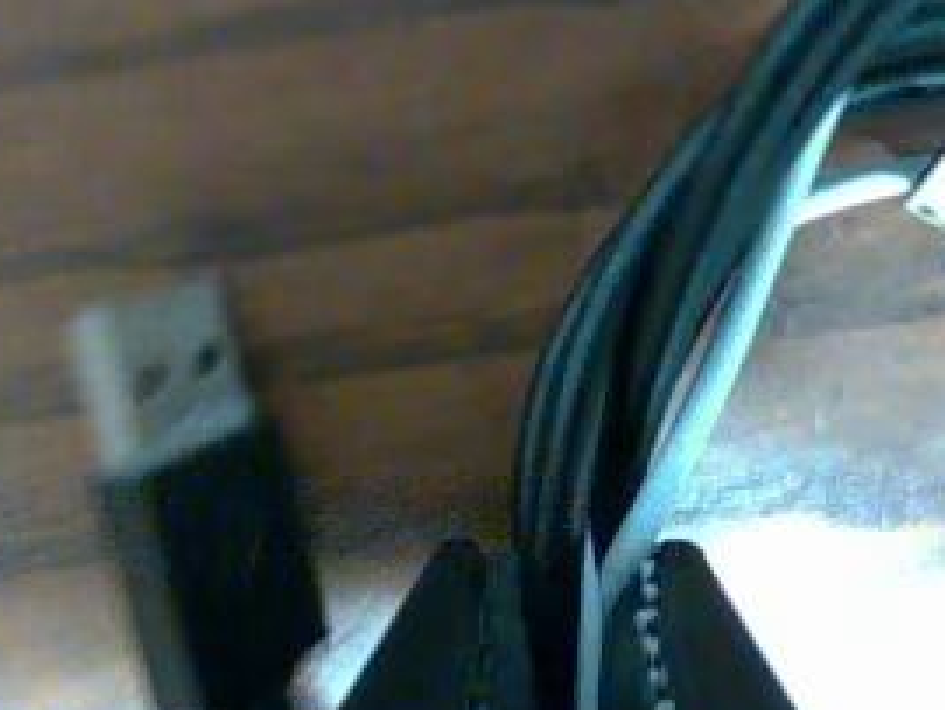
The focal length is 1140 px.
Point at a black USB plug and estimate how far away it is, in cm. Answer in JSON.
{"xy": [194, 473], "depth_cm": 9.2}
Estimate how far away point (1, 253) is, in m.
0.093
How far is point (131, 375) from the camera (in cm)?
9.2
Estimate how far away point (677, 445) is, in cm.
9.5
